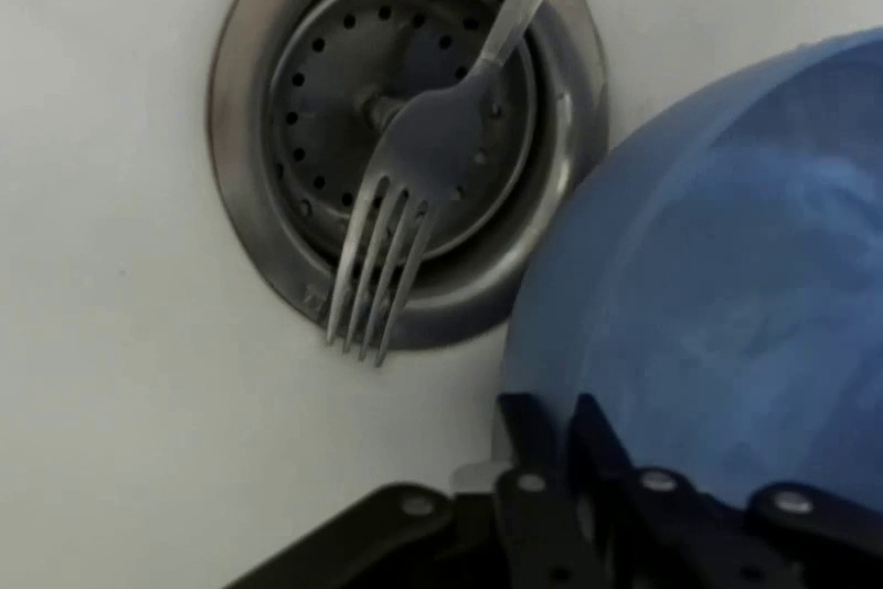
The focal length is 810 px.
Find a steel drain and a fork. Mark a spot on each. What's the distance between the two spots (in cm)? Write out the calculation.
Steel drain: at (355, 31), depth ≈ 19.6 cm
Fork: at (428, 142), depth ≈ 21.0 cm
Offset across the image ≈ 2.9 cm
Depth offset = 21.0 − 19.6 = 1.4 cm
Straight-line distance = √(offset across the image² + depth offset²) = √(2.9² + 1.4²) = 3.2 cm
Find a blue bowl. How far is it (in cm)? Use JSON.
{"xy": [807, 291], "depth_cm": 22.8}
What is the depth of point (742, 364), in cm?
23.2
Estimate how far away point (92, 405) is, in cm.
18.0
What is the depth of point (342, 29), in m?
0.194
